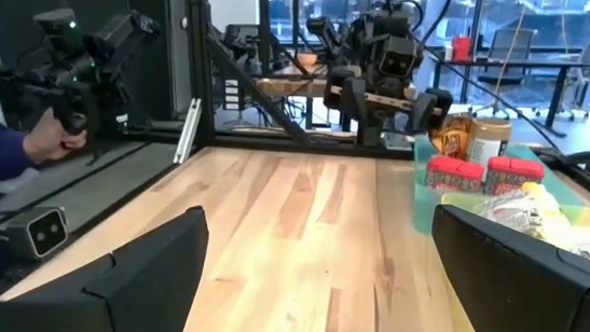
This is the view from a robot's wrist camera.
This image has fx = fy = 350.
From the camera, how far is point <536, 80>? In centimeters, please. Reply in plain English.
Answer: Relative to the camera, point <536, 80> sits at a depth of 385.3 cm.
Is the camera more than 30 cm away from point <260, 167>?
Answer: yes
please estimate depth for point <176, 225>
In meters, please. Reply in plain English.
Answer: The depth of point <176, 225> is 0.091 m.
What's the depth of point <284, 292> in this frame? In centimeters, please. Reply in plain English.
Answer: The camera sees point <284, 292> at a depth of 35.4 cm.
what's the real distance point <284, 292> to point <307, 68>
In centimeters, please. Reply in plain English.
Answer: The segment joining point <284, 292> and point <307, 68> has a length of 196.3 cm.
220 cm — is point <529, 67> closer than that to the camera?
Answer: no
